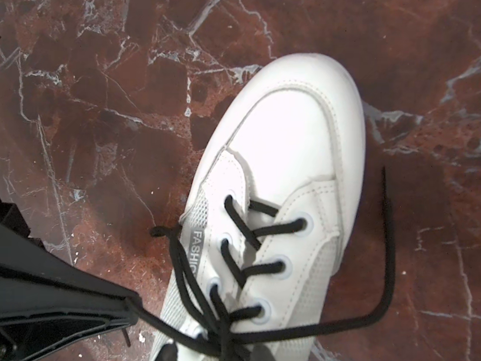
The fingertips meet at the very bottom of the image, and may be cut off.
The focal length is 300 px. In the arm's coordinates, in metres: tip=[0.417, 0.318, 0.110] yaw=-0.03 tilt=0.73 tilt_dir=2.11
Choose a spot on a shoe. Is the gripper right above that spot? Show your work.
Shoe: at (274, 195)
Going straight down, the gripper lands at: (231, 335)
Gap right in the image ≈ 0.012 m
Gap up in the image ≈ 0.052 m
Image right, in the arm's axes = (cos(yaw), sin(yaw)) = (cos(-0.03), sin(-0.03)) = (1.000, -0.030)
Image up, in the arm's axes = (-sin(yaw), cos(yaw)) = (0.030, 1.000)
Move = gap right * image right + gap up * image up = 0.012 * (1.000, -0.030) + 0.052 * (0.030, 1.000) = (0.014, 0.052) m
New position = tip + move = (0.417, 0.318) + (0.014, 0.052) = (0.431, 0.370) m
Length of the move = sqrt(0.014^2 + 0.052^2) = 0.054 m
Lined up (within 0.02 m)? 0.054 >= 0.02, so no
